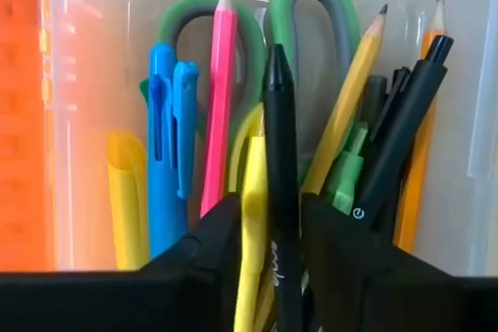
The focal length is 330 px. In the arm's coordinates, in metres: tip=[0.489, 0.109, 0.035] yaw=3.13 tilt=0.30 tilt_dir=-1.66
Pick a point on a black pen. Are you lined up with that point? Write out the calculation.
Black pen: at (280, 151)
Going straight down, the gripper lands at: (276, 210)
Gap right in the image ~ -0.001 m
Gap up in the image ~ 0.020 m
Image right, in the arm's axes = (cos(yaw), sin(yaw)) = (cos(3.13), sin(3.13)) = (-1.000, 0.012)
Image up, in the arm's axes = (-sin(yaw), cos(yaw)) = (-0.012, -1.000)
Move = gap right * image right + gap up * image up = -0.001 * (-1.000, 0.012) + 0.020 * (-0.012, -1.000) = (0.001, -0.020) m
New position = tip + move = (0.489, 0.109) + (0.001, -0.020) = (0.490, 0.089) m
Length of the move = sqrt(0.001**2 + (-0.020)**2) = 0.02002 m
Lined up (within 0.02 m)? 0.02002 >= 0.02, so no
